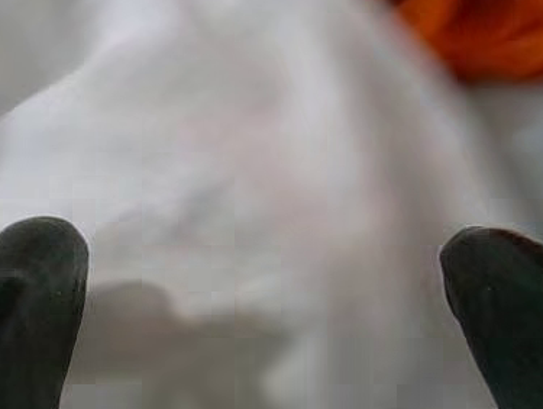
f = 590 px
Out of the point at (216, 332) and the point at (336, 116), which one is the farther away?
the point at (336, 116)
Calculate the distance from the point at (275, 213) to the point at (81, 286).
About 5.0 cm.
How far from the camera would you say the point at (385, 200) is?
Approximately 14.2 cm.
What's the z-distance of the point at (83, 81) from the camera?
Around 14.3 cm.
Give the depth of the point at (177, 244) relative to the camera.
12.5 cm or so.
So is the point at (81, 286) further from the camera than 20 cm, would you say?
no
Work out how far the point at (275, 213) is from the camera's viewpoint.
It's roughly 13.3 cm from the lens.
